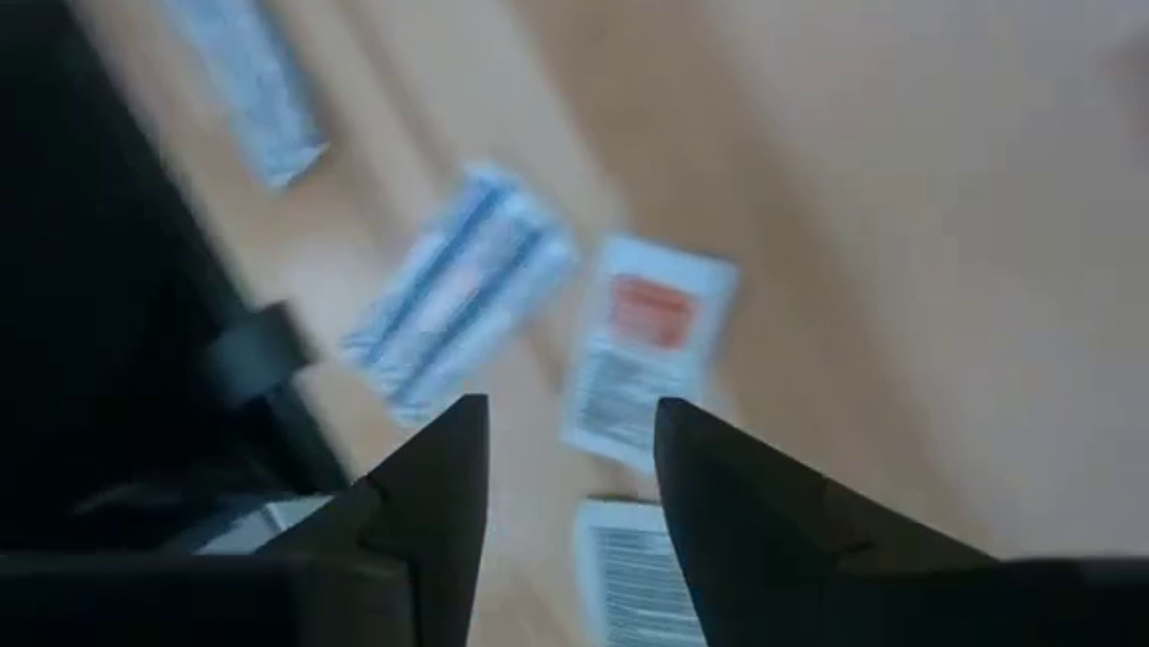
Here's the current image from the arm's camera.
Is the orange-red label near column 655, row 308 too wide to go between the gripper's fingers at their full opening of 3.2 centimetres? Answer yes or no.
No

In the camera's frame, what displacement brings the orange-red label near column 655, row 308 to where the blue-printed strip near column 531, row 240 is? Give left/right, up/down and forward/back. [cm]
left: 3.0, then up: 1.8, then forward: 1.1

